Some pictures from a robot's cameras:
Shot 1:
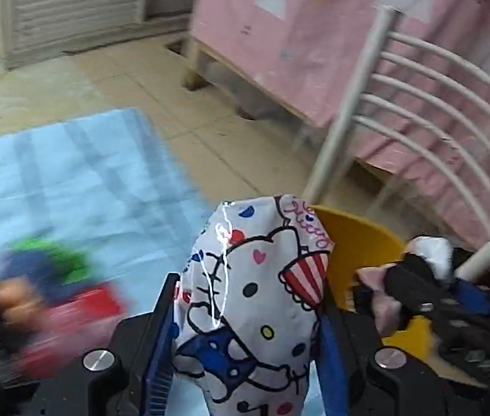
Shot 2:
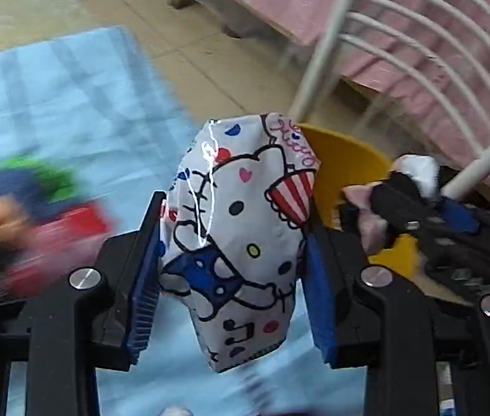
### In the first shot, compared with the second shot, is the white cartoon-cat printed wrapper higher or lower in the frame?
Lower

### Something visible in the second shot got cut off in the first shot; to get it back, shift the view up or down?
Down

